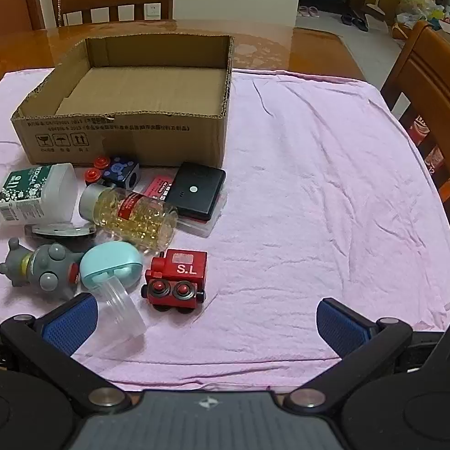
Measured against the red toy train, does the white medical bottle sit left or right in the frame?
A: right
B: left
B
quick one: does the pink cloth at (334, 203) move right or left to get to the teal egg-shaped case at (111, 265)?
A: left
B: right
A
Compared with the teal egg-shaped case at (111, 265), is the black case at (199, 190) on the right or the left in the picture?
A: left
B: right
B
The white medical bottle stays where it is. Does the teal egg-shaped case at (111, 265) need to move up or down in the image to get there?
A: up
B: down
A
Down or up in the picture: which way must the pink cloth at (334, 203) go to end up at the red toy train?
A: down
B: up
A
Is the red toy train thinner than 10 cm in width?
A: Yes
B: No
A
